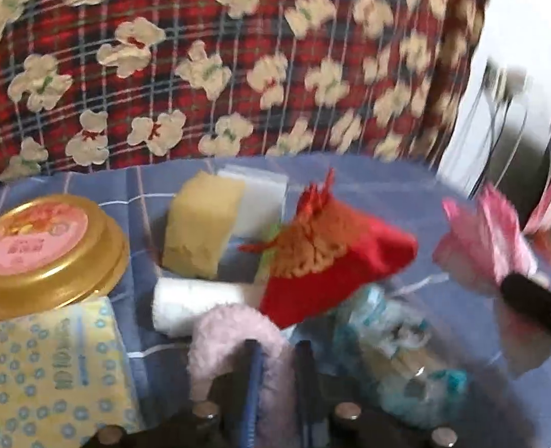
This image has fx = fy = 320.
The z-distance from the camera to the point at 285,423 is 3.5in.
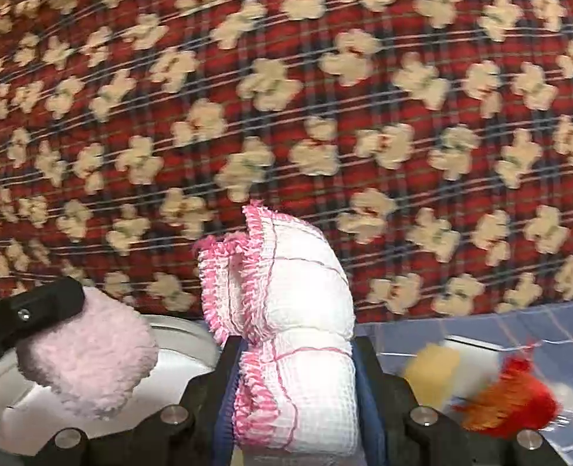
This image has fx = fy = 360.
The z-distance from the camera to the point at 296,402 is 3.5in.
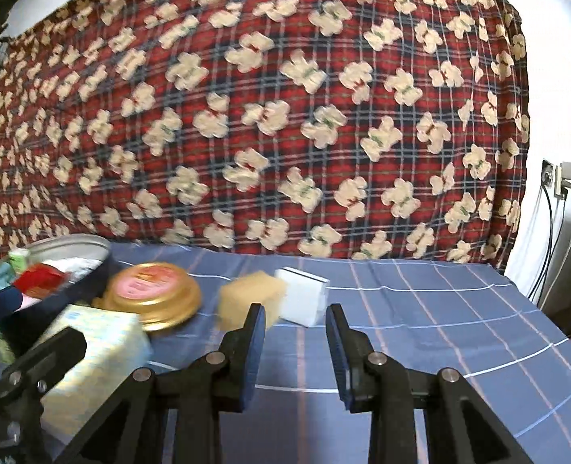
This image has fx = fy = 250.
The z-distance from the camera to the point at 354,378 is 2.7in.
